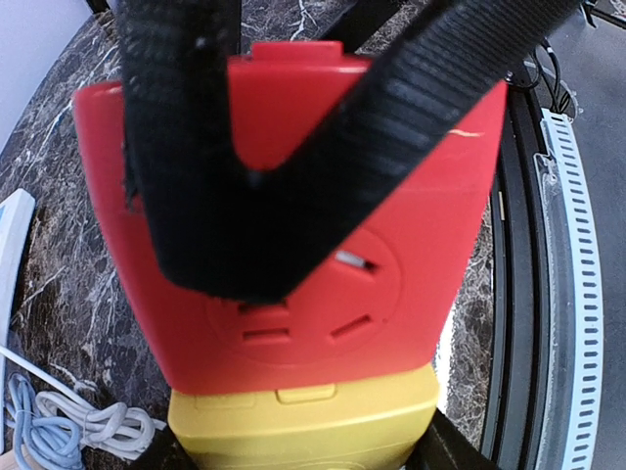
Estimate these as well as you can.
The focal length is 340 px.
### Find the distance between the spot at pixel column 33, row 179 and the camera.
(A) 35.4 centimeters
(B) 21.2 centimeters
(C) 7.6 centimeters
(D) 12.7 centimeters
A

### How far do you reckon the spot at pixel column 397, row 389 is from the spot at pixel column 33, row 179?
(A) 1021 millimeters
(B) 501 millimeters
B

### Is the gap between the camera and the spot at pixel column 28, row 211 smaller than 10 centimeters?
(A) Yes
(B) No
B

